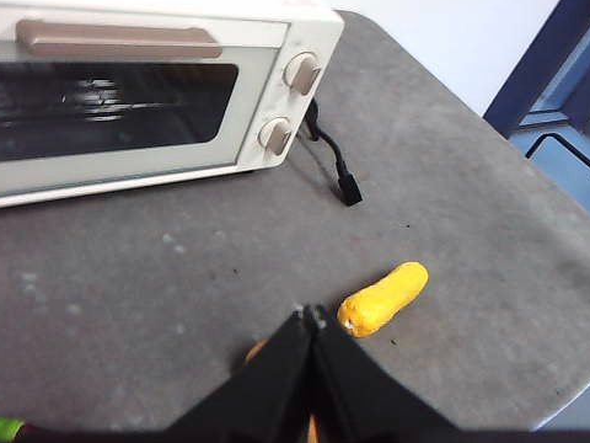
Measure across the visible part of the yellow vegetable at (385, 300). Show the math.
Real span: about 3.1 cm
Opposite edges: (375, 284), (394, 313)
Span in the image = sqrt((394 - 375)^2 + (313 - 284)^2) = 35 px
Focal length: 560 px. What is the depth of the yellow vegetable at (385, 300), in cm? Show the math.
Distance from the camera = focal length * real span / span in the image = 560 * 3.1 / 35 = 49.6 cm
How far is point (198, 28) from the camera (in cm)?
41.6
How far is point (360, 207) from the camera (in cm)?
66.1
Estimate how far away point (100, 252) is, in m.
0.47
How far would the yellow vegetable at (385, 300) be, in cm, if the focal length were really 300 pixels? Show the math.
Distance from the camera = focal length * real span / span in the image = 300 * 3.1 / 35 = 26.6 cm
